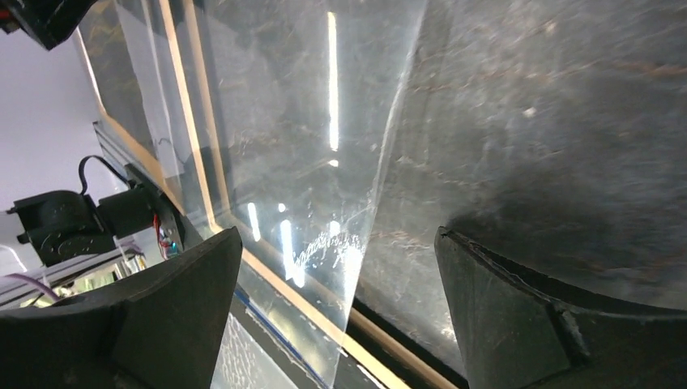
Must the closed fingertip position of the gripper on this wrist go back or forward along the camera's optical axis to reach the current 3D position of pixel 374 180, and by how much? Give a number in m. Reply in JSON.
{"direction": "forward", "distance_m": 0.022}

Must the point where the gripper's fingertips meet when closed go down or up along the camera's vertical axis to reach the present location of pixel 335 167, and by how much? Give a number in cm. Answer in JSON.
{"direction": "up", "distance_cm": 3.2}

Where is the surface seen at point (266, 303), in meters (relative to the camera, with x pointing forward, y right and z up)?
(0.337, -0.073, -0.104)

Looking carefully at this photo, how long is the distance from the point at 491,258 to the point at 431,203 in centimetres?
5.0

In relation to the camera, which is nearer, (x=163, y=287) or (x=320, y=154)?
(x=163, y=287)

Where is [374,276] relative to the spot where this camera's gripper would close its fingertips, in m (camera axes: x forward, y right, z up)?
(0.050, 0.020, -0.029)

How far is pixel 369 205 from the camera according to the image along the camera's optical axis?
0.181m

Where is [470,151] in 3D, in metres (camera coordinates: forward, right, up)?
(0.130, 0.048, 0.016)

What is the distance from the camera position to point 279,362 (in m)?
0.370

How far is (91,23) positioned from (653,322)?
1.857 feet

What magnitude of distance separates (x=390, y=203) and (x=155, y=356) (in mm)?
116

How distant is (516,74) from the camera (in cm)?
10.9

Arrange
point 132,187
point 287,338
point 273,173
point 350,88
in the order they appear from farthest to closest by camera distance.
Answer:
point 132,187 > point 287,338 > point 273,173 > point 350,88

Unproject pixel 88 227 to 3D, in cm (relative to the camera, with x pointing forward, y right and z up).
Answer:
(43.7, -31.8, -4.0)

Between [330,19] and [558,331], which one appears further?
[330,19]

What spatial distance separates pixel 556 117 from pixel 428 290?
0.327 ft

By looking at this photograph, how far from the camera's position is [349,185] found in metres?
0.186

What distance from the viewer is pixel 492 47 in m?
0.111

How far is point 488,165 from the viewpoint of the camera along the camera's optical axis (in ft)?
0.413

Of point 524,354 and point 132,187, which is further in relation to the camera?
point 132,187

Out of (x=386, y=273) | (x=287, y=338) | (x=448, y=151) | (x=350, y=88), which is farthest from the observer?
(x=287, y=338)

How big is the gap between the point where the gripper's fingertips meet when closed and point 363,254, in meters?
0.054

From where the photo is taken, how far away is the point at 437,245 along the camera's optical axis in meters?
0.152

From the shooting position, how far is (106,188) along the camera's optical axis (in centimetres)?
75.3

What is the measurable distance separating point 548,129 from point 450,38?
44 mm

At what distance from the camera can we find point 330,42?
0.160 m

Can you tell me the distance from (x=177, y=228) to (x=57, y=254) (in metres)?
0.137
